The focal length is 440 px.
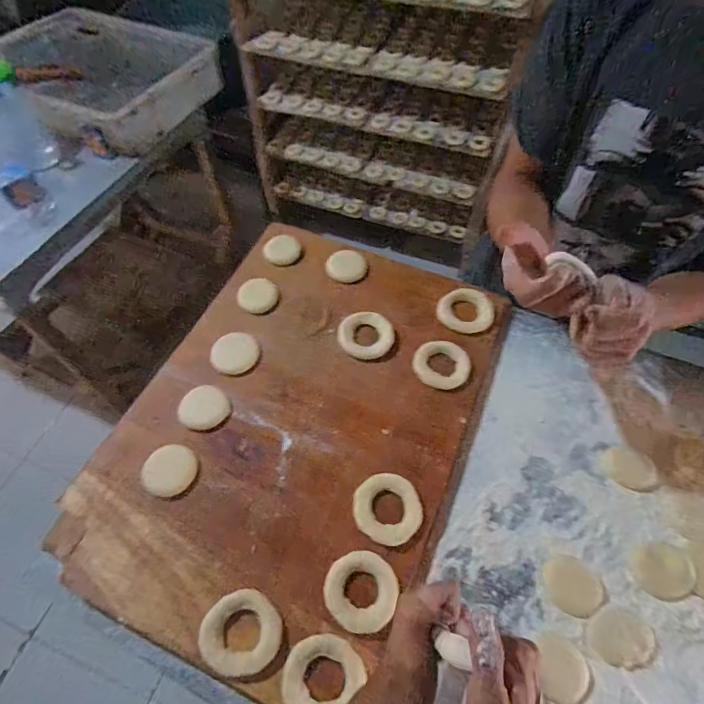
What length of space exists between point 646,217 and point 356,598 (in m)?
0.60

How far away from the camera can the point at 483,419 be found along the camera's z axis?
24.30 inches

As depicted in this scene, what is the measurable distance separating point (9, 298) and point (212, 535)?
0.97m

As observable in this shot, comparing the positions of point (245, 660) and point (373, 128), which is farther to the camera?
point (373, 128)

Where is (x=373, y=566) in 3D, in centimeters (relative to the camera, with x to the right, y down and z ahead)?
(2.4, 23.7, 48.7)

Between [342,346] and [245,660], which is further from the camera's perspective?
[342,346]

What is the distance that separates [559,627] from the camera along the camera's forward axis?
0.48 meters

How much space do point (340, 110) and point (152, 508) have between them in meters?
1.53

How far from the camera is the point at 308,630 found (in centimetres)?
45.7

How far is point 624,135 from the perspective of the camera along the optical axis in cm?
53.0

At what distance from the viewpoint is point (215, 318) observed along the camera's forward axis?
679 millimetres

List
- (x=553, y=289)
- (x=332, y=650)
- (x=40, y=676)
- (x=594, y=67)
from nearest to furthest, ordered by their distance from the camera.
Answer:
(x=553, y=289) < (x=332, y=650) < (x=594, y=67) < (x=40, y=676)

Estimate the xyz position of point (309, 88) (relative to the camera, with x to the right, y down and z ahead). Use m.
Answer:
(-0.158, -0.982, 1.637)

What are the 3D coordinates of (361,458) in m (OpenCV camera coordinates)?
(0.012, 0.136, 0.559)

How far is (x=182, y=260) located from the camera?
166.2 cm

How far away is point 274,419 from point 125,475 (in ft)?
0.64

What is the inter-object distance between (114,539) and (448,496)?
400mm

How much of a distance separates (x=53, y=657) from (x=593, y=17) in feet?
6.14

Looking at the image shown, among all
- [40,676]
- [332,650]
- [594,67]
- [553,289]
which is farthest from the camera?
[40,676]

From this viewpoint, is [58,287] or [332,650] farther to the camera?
[58,287]

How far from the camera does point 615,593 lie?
491mm

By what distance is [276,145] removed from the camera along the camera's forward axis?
1801 millimetres

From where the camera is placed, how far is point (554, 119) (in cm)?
56.7
